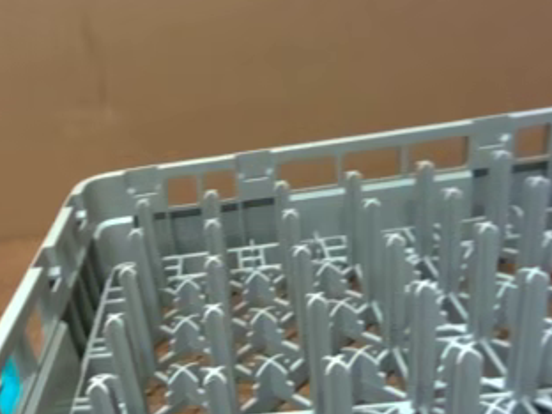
The 3D distance between point x=57, y=147 and point x=45, y=207 comes to 74 mm.
Between point x=545, y=85 and point x=25, y=342, the one more in the foreground is point x=25, y=342.
The vector from point x=545, y=85 to point x=29, y=375 has a length of 534 mm.
From the viewpoint of this photo, point x=29, y=375 is 284 mm away.
Point x=149, y=177 has a depth from the camera of 481 mm.
The estimated depth of point x=416, y=135 from the camera is 486 mm.
